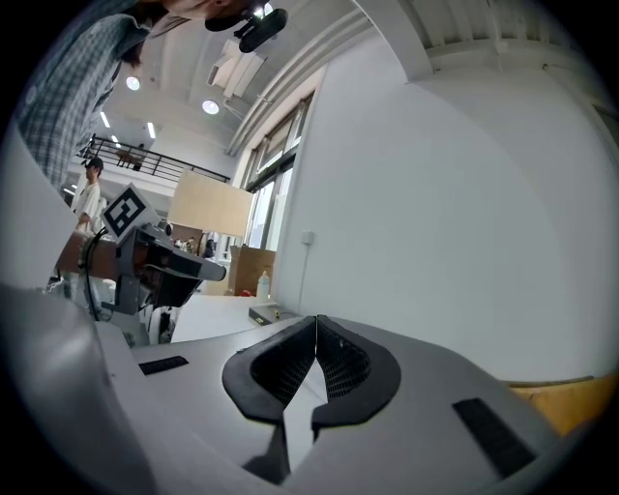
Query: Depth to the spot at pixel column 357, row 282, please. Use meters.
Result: 0.689m.
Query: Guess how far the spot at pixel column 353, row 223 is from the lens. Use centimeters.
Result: 76.6cm.
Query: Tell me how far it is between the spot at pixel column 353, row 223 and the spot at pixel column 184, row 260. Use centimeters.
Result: 73.6cm.
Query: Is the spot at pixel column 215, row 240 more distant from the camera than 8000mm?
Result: No.
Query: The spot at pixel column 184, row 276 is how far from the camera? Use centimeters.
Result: 14.3cm.
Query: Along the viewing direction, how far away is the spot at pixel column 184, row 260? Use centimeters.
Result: 14.4cm.
